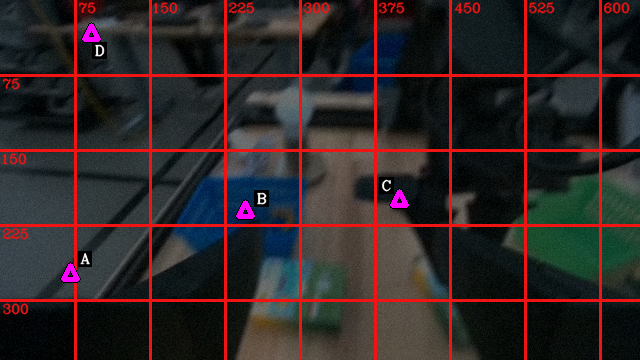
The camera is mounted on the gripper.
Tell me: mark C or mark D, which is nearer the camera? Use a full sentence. Of mark D and mark C, the one nearer the lens is mark C.
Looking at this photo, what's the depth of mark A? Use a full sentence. Measured from the camera, mark A is 1.43 m away.
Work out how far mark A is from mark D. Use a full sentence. The straight-line distance between mark A and mark D is 1.36 m.
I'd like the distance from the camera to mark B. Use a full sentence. The z-distance from the camera to mark B is 0.49 m.
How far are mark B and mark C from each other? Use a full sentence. The Euclidean distance from mark B to mark C measures 0.30 m.
